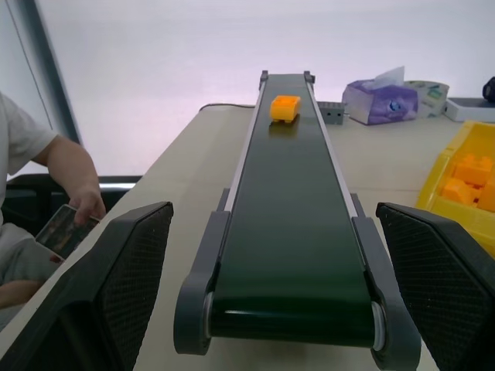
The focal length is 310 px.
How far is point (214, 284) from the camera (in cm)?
16.2
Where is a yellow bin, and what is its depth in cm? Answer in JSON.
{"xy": [475, 138], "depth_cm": 36.7}
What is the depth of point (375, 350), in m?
0.14
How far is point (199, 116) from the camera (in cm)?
69.1
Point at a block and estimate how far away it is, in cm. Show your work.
Location: (284, 110)
Opposite edges: (271, 107), (298, 110)
Apparent span = √((298 - 271)² + (110 - 107)²) = 27 px
Physical span ≈ 3.6 cm
Distance from the camera = focal length × physical span / apparent span = 310 × 3.6 / 27 = 41.3 cm
